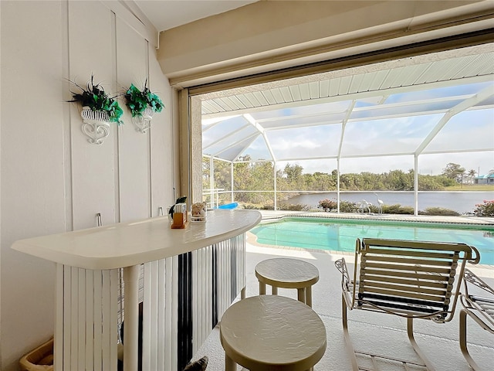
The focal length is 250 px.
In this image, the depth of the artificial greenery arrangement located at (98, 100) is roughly 4.6ft.
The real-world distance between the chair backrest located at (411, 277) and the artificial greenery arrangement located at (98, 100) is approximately 6.5ft.
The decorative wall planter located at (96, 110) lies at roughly 4.6ft from the camera.
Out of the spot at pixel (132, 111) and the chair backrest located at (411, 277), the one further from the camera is the spot at pixel (132, 111).
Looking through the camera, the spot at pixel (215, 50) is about 5.8ft away.
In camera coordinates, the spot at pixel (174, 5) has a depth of 5.6ft.
